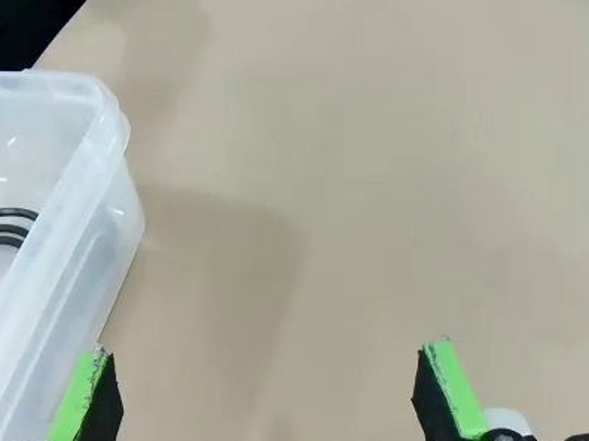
The surface at <97, 319> — depth? In centimeters, please. Digits only.
Answer: 31.3
Kindly provide the distance between the surface at <438, 412> and the surface at <435, 54>. In centimeters, please. Digits only.
Answer: 38.1
Compute the depth of the surface at <438, 412> in camera coordinates. In centimeters, please. Digits only.
Answer: 11.6
How far does the surface at <377, 440> lie from the point of view of this shot? In centimeters, please. Digits only.
Answer: 27.0
Between the surface at <470, 131> and the surface at <97, 319>, how far is it? In centimeters, please. Digits only.
Answer: 29.1
The surface at <435, 54> — depth? In centimeters, please. Digits only.
Answer: 43.6
For this image, determine the depth of the surface at <452, 167>. In centimeters, please. Digits only.
Answer: 36.7
what is distance of the surface at <161, 161> to the camera
In centimeters, please. Digits only.
Answer: 40.0
